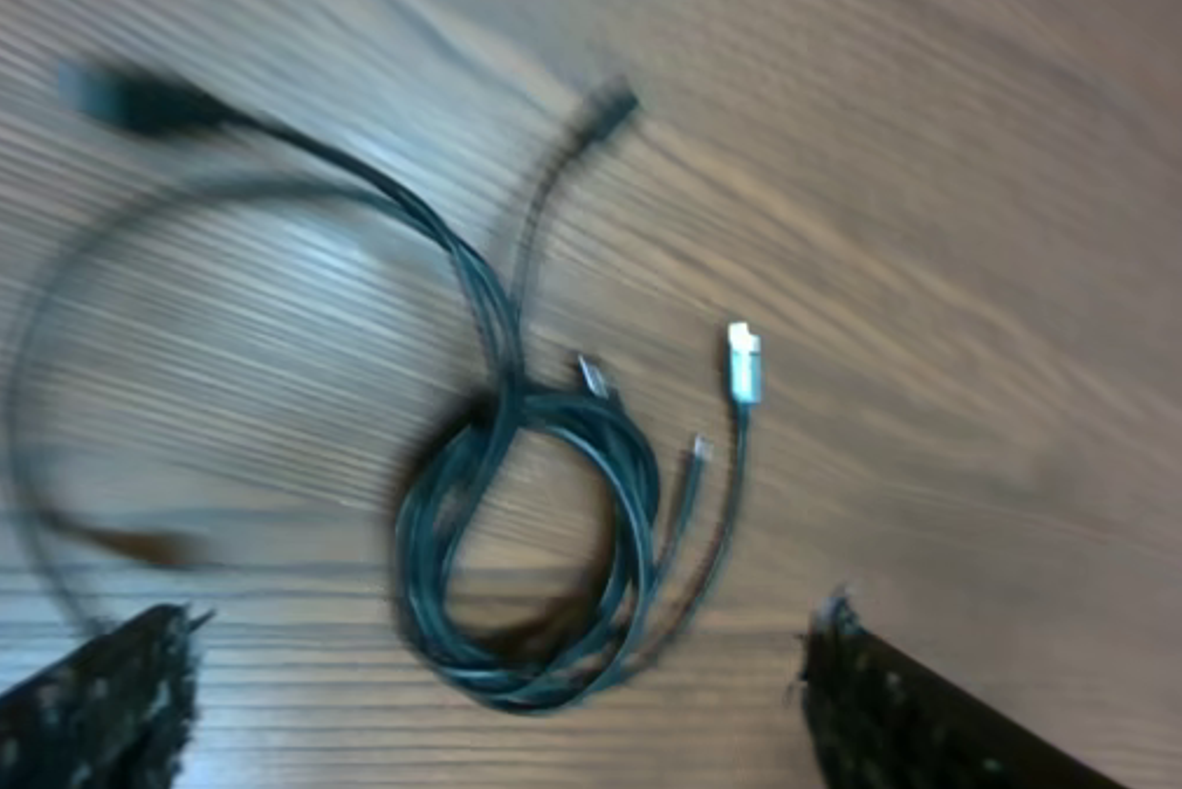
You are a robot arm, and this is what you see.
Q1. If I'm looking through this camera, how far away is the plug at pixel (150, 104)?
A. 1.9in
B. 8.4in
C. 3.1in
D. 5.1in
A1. B

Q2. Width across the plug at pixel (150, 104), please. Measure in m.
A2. 0.018m.

